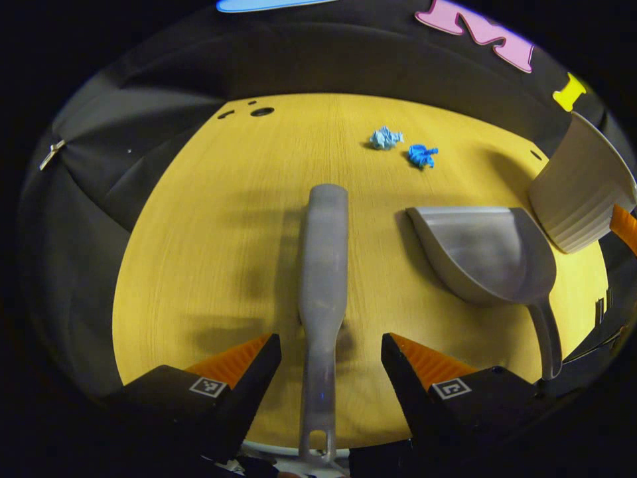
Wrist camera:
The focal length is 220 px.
[request] For this image, determine the depth of the spot at x=294, y=83. In centimeters, please. No need to be exact.
[reply] 39
[request] Compute the depth of the spot at x=234, y=159 in camera coordinates. In centimeters, please. No need to be exact.
[reply] 28
[request] Distance of the spot at x=269, y=315 from the lens (centimeters)? No need to be exact.
[reply] 17
[request] Between the spot at x=405, y=395 and the spot at x=484, y=157, what's closest to the camera?
[reply] spot at x=405, y=395
[request] Distance between the spot at x=294, y=83 and the spot at x=269, y=315 please
In centimeters, please. No need to be exact.
[reply] 56
[request] How far is the spot at x=466, y=299 from where the picture was taken (centimeters)? No need to be exact.
[reply] 17
[request] How far is the spot at x=393, y=270 from me, looking through this camera (centimeters)? No need to be exact.
[reply] 20
